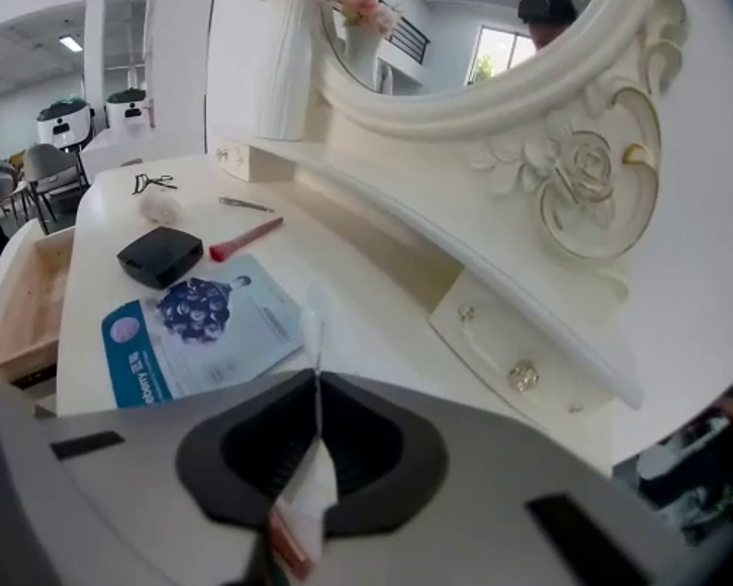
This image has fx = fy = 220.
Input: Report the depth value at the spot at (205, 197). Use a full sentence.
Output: The z-distance from the camera to the spot at (205, 197) is 26.5 cm.
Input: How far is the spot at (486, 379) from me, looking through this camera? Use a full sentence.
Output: In camera coordinates, the spot at (486, 379) has a depth of 18.2 cm.
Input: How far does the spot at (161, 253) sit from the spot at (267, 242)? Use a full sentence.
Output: The direct distance between the spot at (267, 242) and the spot at (161, 253) works out to 11.5 cm.
